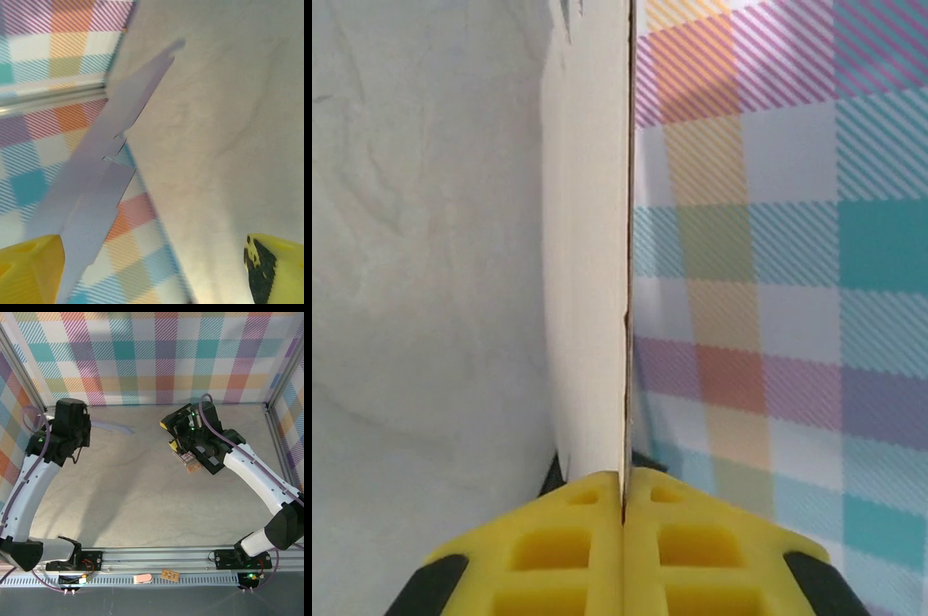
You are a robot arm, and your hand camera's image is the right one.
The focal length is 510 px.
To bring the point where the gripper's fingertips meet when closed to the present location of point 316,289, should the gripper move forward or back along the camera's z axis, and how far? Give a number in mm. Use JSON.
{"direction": "forward", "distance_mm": 261}

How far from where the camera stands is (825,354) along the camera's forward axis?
1.751 feet

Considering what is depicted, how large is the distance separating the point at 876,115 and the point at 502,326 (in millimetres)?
379

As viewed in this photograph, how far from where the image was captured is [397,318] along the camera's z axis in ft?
1.324

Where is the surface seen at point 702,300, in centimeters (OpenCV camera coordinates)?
(9.8, -0.8, 59.8)

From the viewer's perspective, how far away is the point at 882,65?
1.308 feet

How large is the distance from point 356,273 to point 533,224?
0.600 feet

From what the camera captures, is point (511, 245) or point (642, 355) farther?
point (642, 355)

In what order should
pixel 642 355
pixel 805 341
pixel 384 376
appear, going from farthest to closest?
pixel 642 355 → pixel 805 341 → pixel 384 376

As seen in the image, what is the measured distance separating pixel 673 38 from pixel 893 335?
358mm

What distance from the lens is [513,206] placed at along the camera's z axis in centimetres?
48.6

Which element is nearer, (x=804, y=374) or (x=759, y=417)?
(x=804, y=374)

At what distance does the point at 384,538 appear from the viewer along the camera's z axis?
1.349 feet

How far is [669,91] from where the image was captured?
1.679ft

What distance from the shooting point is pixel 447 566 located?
0.061 meters

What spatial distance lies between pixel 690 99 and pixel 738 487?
0.505m

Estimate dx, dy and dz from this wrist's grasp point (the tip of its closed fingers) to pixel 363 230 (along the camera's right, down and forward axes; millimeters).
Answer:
(-193, -94, 283)

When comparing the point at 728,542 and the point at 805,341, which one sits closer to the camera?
the point at 728,542

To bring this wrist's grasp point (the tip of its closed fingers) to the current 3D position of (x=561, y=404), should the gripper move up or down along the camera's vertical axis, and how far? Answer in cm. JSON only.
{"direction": "down", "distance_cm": 7.2}

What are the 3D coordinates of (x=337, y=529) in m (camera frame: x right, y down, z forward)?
(-0.216, 0.169, 0.380)

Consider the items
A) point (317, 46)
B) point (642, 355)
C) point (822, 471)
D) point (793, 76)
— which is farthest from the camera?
point (642, 355)

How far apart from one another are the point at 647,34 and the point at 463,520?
50.6cm

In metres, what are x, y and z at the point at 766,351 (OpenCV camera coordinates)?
(0.168, 0.051, 0.575)

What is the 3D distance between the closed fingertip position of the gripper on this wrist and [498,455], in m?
0.439

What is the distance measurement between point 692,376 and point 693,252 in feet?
0.570

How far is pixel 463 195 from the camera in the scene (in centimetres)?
44.1

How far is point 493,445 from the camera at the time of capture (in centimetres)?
49.4
